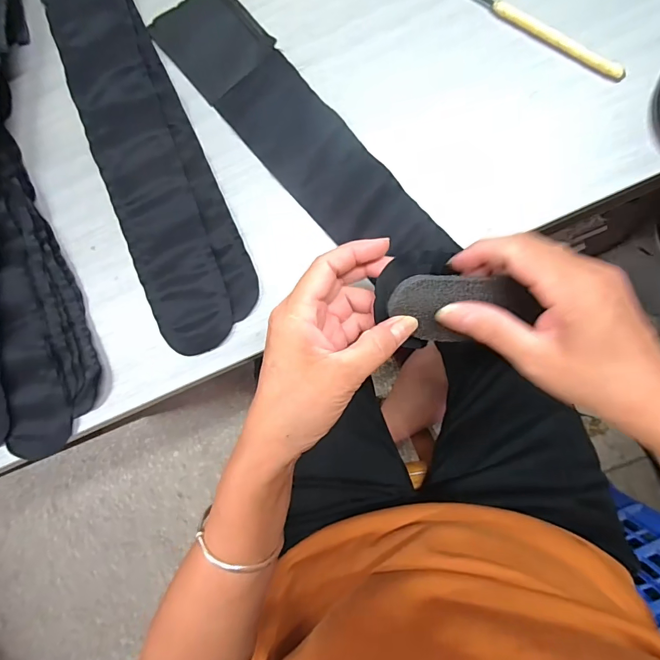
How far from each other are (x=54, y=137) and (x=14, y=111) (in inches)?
1.95

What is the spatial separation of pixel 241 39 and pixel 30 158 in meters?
0.214

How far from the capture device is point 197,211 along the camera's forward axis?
0.335 metres

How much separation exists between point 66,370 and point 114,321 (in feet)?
0.185

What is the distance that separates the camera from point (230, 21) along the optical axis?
0.335 metres

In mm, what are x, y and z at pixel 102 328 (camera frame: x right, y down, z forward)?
(-196, -2, 342)

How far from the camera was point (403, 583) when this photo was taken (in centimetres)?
31.3

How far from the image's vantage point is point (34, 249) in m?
0.334

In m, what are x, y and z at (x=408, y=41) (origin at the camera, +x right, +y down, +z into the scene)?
(0.063, -0.240, 0.334)

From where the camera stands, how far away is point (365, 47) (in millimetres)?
337

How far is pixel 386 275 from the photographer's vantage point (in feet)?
0.874

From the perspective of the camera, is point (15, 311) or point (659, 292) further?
point (659, 292)

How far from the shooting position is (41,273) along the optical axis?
1.087 ft

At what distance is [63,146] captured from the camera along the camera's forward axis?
34.1 cm

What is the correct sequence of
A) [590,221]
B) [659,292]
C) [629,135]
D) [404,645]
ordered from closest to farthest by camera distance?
1. [404,645]
2. [629,135]
3. [590,221]
4. [659,292]

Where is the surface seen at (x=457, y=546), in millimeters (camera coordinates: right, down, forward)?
(102, 174, 343)

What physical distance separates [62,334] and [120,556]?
1.011 meters

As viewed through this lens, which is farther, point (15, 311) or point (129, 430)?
point (129, 430)

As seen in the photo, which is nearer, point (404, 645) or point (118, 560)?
point (404, 645)

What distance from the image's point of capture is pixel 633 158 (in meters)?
0.325

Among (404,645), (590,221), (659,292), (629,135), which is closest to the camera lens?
(404,645)

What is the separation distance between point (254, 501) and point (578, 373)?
20.6cm

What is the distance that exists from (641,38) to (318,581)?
524 mm
